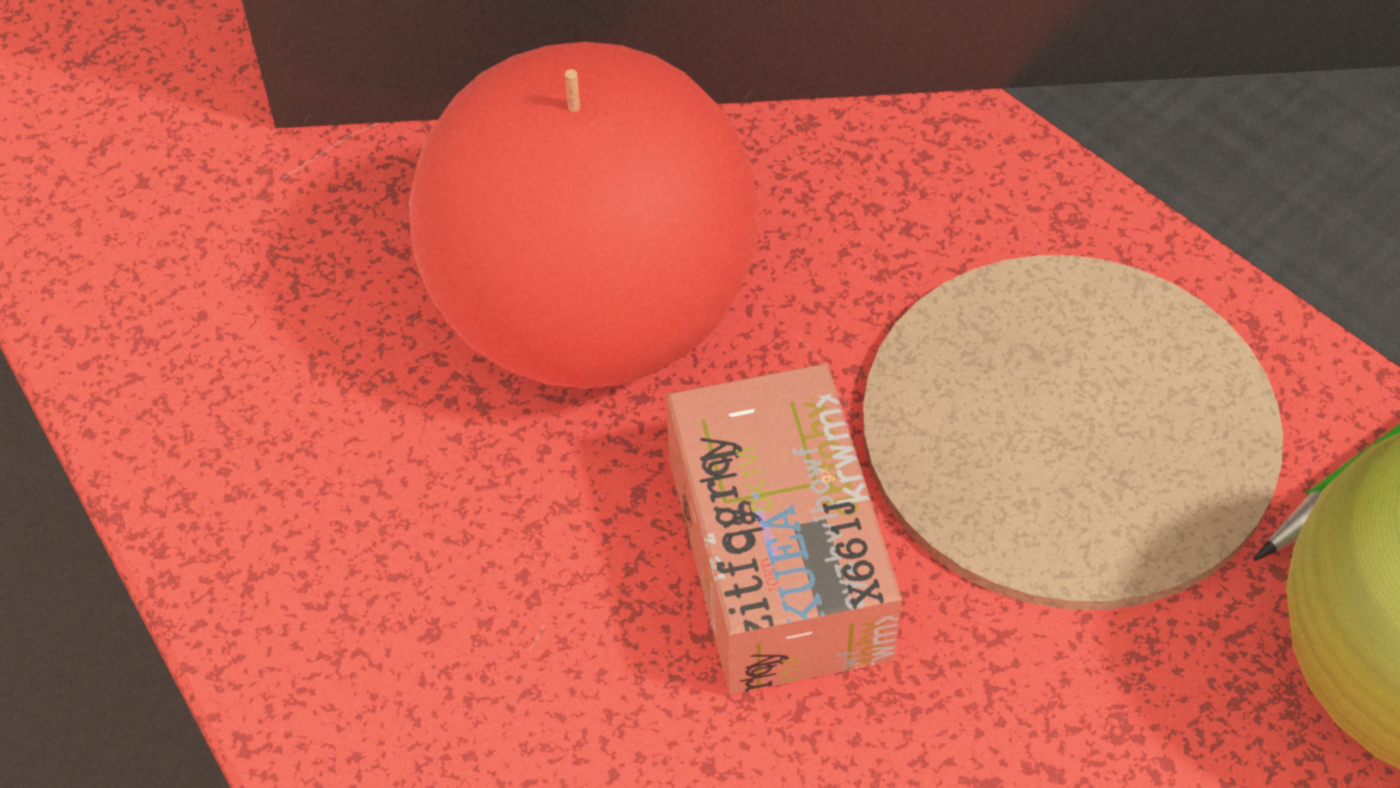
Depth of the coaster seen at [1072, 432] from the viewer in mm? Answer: 488 millimeters
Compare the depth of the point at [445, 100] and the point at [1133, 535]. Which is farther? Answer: The point at [445, 100]
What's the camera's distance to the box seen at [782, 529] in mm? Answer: 446 millimeters
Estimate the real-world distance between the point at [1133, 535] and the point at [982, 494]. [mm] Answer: 34 millimeters
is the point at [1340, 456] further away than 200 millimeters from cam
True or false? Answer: True
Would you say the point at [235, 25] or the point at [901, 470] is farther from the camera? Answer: The point at [235, 25]
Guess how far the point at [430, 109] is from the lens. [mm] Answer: 546 millimeters
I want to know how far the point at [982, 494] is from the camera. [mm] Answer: 479 millimeters
